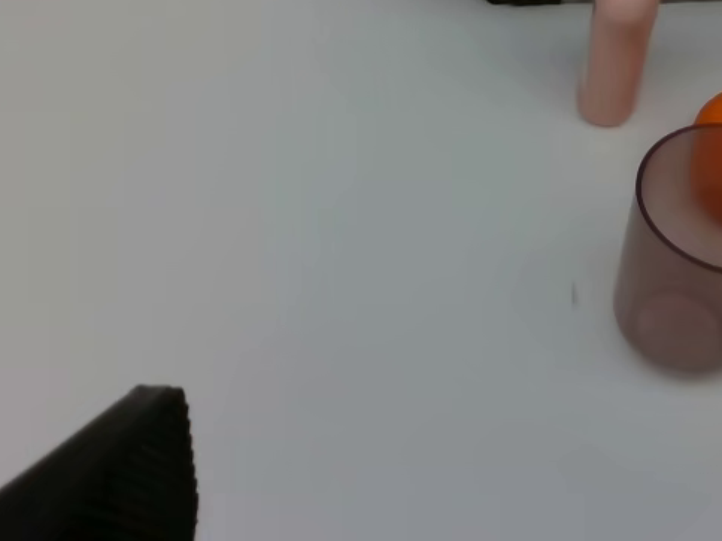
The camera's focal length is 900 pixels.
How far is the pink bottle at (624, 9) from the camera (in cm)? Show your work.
Real size: about 2.9 cm
Opposite edges: (595, 2), (655, 17)
Size in the image = sqrt((655 - 595)^2 + (17 - 2)^2) = 62 px
Depth = focal length * real size / size in the image = 900 * 2.9 / 62 = 42.1 cm
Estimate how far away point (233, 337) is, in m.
0.415
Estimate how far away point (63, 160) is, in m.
0.473
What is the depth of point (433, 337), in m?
0.414
